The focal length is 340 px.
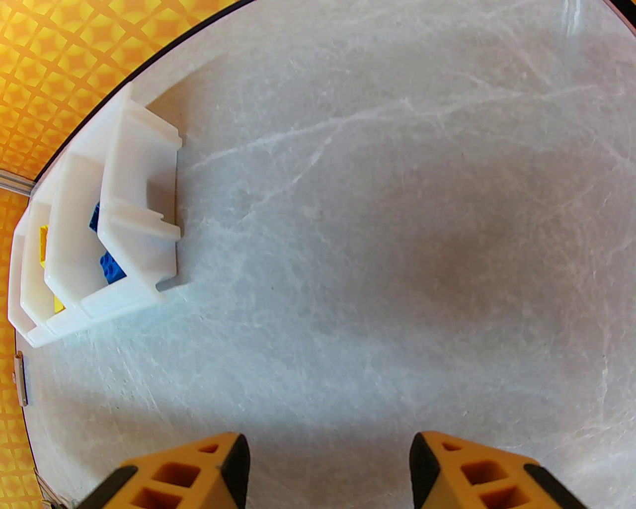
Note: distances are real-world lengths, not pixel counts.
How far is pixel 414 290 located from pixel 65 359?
1.419 feet

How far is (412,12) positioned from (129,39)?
0.402 m

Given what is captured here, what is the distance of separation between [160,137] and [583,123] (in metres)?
0.313

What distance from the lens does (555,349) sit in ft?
0.442

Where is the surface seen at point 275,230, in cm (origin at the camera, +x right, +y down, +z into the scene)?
(-2.9, -2.7, 21.0)

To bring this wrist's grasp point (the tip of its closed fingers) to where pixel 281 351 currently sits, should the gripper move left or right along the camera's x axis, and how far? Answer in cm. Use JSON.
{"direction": "left", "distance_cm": 2.6}

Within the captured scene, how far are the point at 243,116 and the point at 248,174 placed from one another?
0.191 ft

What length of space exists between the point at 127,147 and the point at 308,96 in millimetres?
139

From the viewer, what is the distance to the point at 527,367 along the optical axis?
14.0 cm

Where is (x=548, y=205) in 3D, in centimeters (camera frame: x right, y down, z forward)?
(12.3, -3.7, 14.6)

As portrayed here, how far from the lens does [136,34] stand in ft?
1.049

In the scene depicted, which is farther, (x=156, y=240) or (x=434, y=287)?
(x=156, y=240)

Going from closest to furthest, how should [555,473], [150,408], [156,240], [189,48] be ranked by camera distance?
1. [555,473]
2. [156,240]
3. [150,408]
4. [189,48]

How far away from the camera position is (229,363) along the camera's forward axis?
0.691 feet

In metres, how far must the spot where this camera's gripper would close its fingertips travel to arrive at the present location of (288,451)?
0.115

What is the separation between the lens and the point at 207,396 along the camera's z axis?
21.5cm

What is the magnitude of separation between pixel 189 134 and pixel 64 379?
1.172 ft

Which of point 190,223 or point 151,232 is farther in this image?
point 190,223

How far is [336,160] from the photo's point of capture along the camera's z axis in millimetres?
200

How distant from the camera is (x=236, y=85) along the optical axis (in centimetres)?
25.3

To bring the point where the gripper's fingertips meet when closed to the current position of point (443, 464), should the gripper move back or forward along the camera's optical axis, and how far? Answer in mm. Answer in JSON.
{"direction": "back", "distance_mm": 21}

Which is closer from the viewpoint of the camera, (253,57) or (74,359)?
(253,57)

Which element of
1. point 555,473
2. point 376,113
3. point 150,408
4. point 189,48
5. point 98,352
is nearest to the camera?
point 555,473

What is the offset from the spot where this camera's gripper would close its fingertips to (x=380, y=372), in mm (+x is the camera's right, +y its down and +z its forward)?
(29, 4, 81)

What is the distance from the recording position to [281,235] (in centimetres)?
20.8

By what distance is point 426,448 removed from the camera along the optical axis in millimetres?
78

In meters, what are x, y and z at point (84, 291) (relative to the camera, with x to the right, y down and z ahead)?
(-0.215, 0.016, 0.242)
